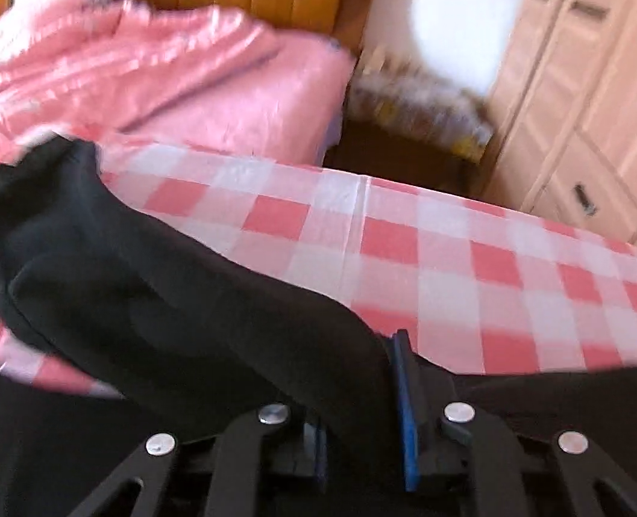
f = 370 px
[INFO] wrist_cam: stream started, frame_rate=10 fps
Q1. Distance of point x=396, y=41 from the lens? (in m) Reply in plain English.
A1. Somewhere near 1.388 m.

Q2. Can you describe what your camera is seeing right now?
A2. My gripper is at a table with a red-and-white checked cover, holding some black fabric, with a bed and wooden furniture in the background.

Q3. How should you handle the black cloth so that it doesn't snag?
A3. Grip it gently and lift slowly.

Q4. What is the distance between the camera and point x=300, y=134? (in m) Reply in plain English.
A4. About 0.760 m from the camera.

Q5. Which one is deeper in the image, the pink-and-white checked sheet @ x=490, y=271 or the rumpled pink quilt @ x=128, y=78? Reply in plain English.
A5. The rumpled pink quilt sits farther back.

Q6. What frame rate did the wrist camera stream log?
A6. The log gives a frame rate of 10 fps.

Q7. Distance of point x=426, y=180 relative to the rumpled pink quilt @ x=128, y=78? (in m) Reply in plain English.
A7. Somewhere around 1.104 m.

